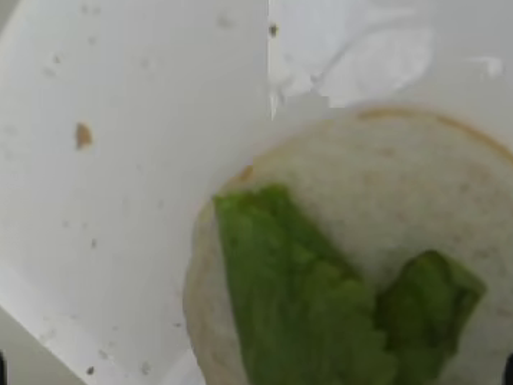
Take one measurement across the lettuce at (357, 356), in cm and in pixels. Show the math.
True size: about 4.4 cm
Endpoints: (246, 371), (457, 344)
Size in the image = sqrt((457 - 246)^2 + (371 - 344)^2) = 213 px
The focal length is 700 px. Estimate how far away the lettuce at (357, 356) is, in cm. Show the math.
Depth = focal length * true size / size in the image = 700 * 4.4 / 213 = 14.5 cm
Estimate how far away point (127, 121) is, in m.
0.178
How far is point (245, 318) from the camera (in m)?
0.144
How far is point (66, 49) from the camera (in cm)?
17.7
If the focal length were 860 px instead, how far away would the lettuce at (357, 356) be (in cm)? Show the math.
Depth = focal length * true size / size in the image = 860 * 4.4 / 213 = 17.8 cm
